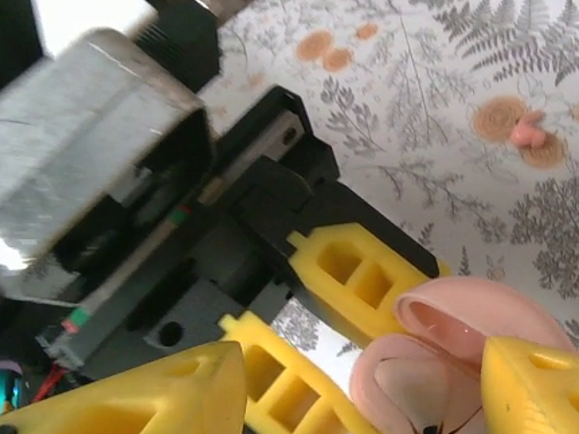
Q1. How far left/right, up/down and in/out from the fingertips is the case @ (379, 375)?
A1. 0.004 m right, then 0.020 m down, then 0.016 m forward.

